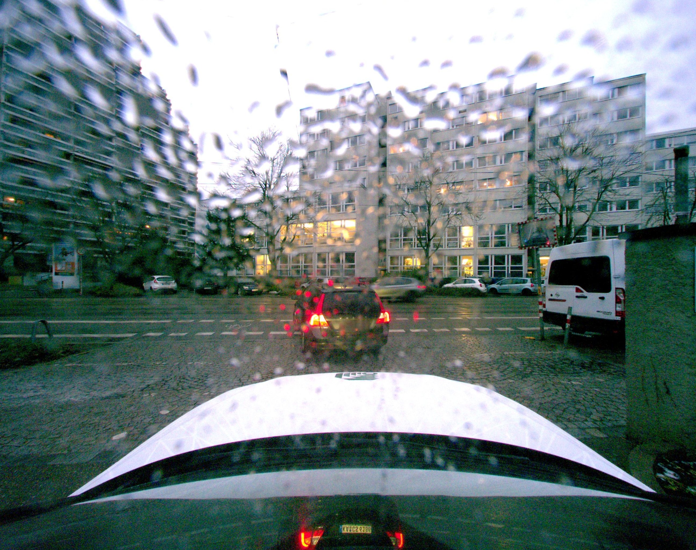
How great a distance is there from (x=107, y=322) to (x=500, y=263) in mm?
39243

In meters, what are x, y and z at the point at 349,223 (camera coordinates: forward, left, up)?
(32.46, 0.39, 6.22)

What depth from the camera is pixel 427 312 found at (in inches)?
447

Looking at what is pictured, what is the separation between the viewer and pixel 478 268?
107 ft

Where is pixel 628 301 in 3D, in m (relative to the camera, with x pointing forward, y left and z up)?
(2.48, -2.62, -0.26)

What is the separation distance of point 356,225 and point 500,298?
16532 mm

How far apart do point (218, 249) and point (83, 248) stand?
8796mm

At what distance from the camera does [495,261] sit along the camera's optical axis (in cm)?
3591

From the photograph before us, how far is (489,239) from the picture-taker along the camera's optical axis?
32.2 meters

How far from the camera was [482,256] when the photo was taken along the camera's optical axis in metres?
32.6

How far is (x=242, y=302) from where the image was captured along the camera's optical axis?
14779mm

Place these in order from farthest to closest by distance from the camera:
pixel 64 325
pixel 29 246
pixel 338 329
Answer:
pixel 29 246 → pixel 64 325 → pixel 338 329

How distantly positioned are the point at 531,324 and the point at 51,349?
1263cm

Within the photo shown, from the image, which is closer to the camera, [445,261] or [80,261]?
[80,261]

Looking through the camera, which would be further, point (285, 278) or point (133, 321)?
point (285, 278)

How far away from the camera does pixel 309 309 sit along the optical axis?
5058mm

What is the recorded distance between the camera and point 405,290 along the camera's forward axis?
1534 cm

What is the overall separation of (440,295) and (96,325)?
20.1m

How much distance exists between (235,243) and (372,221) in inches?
662

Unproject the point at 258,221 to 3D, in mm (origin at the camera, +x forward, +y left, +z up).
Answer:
(34680, 12542, 6758)

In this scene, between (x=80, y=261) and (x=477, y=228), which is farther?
(x=477, y=228)

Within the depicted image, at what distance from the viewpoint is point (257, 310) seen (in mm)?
11354

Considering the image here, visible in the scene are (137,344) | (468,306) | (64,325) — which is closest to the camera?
(137,344)
